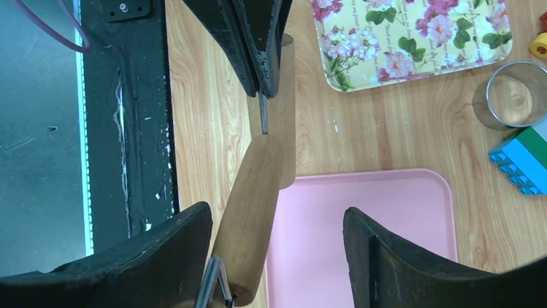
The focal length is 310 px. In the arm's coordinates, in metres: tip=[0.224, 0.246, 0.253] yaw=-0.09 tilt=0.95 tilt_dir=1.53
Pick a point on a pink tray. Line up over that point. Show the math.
Pink tray: pixel (404, 197)
Where the gripper would land: (275, 211)
Gap right in the image ≈ 0.123 m
Gap up in the image ≈ 0.004 m
Image right, in the arm's axes = (cos(yaw), sin(yaw)) = (cos(-0.09), sin(-0.09)) = (0.996, -0.090)
Image up, in the arm's axes = (-sin(yaw), cos(yaw)) = (0.090, 0.996)
Move = gap right × image right + gap up × image up = 0.123 × (0.996, -0.090) + 0.004 × (0.090, 0.996) = (0.123, -0.007) m
Goal = tip + move = (0.224, 0.246) + (0.123, -0.007) = (0.347, 0.239) m
Length of the move = √(0.123² + (-0.007)²) = 0.123 m
Lined up before moving (within 0.02 m)? 0.123 ≥ 0.02, so no
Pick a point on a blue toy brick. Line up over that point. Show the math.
Blue toy brick: pixel (520, 166)
Where the gripper would land: (275, 211)
Gap right in the image ≈ 0.236 m
Gap up in the image ≈ 0.036 m
Image right, in the arm's axes = (cos(yaw), sin(yaw)) = (cos(-0.09), sin(-0.09)) = (0.996, -0.090)
Image up, in the arm's axes = (-sin(yaw), cos(yaw)) = (0.090, 0.996)
Move = gap right × image right + gap up × image up = 0.236 × (0.996, -0.090) + 0.036 × (0.090, 0.996) = (0.238, 0.015) m
Goal = tip + move = (0.224, 0.246) + (0.238, 0.015) = (0.462, 0.261) m
Length of the move = √(0.238² + 0.015²) = 0.238 m
Lined up before moving (within 0.02 m)? 0.238 ≥ 0.02, so no
